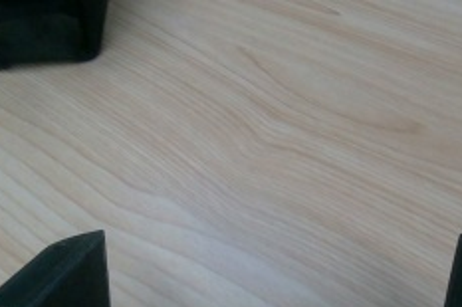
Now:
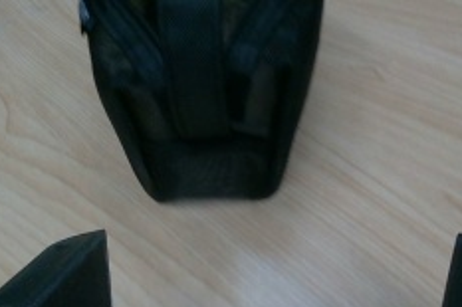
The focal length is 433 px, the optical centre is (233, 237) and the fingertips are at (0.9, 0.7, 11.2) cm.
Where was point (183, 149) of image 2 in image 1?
out of view
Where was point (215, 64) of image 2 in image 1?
out of view
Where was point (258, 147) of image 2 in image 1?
[68, 7]
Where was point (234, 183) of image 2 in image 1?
[57, 47]
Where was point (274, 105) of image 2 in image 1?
out of view
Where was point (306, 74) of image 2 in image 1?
out of view
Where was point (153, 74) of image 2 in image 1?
out of view
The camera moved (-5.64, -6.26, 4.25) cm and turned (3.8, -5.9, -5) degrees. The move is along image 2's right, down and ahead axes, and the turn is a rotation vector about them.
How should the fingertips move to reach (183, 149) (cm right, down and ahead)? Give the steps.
Same point in image 1: out of view, so can't triangulate
Estimated depth ≈ 16.4 cm
Right of the camera = (x - centre x) · depth / focal length = (183 - 233) · 16.4 / 433 = -1.9 cm
Down from the camera = (y - centre y) · depth / focal length = (149 - 237) · 16.4 / 433 = -3.3 cm
From the fingertips = (right, down, depth) - fingertips = (-1.9, -3.3, 16.4) - (0.9, 0.7, 11.2) = (-2.8, -4.0, 5.2) cm
Is that point where the fingertips would close? no
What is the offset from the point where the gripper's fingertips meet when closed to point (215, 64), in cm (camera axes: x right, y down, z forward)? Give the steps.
Same point in image 1: out of view, so can't triangulate
Estimated depth ≈ 13.0 cm
Right of the camera = (x - centre x) · depth / focal length = (215 - 233) · 13.0 / 433 = -0.5 cm
Down from the camera = (y - centre y) · depth / focal length = (64 - 237) · 13.0 / 433 = -5.2 cm
From the fingertips = (right, down, depth) - fingertips = (-0.5, -5.2, 13.0) - (0.9, 0.7, 11.2) = (-1.4, -5.9, 1.8) cm
Is that point where the fingertips would close? no
